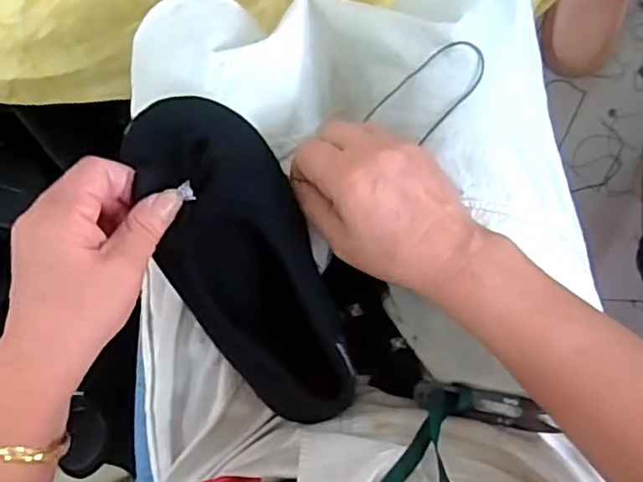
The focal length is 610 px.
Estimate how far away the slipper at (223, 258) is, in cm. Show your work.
Edges: (177, 96), (293, 421)
Actual size across the line of sight: about 21.8 cm
Size in the image = sqrt((293 - 177)^2 + (421 - 96)^2) = 345 px
Depth = focal length * actual size / size in the image = 610 * 21.8 / 345 = 38.5 cm
